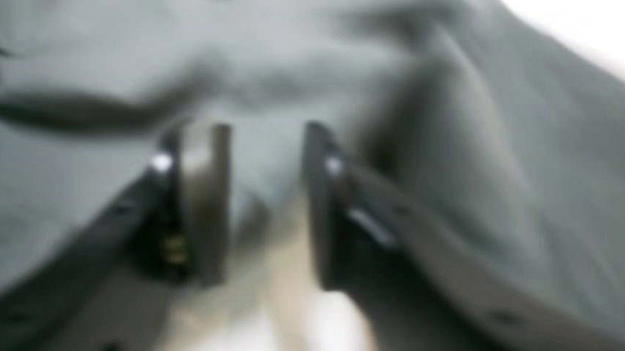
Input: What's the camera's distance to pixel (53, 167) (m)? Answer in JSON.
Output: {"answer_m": 0.226}
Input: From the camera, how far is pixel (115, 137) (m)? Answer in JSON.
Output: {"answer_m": 0.218}
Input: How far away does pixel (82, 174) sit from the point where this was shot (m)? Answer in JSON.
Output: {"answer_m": 0.219}
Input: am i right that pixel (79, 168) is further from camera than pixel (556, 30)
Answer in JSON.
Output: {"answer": true}
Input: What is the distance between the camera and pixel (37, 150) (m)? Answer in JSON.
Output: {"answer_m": 0.232}
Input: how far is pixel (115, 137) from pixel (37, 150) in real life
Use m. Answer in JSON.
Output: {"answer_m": 0.062}
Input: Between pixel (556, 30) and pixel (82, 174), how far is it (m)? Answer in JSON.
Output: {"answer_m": 0.245}
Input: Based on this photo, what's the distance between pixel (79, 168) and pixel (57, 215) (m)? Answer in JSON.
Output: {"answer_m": 0.030}
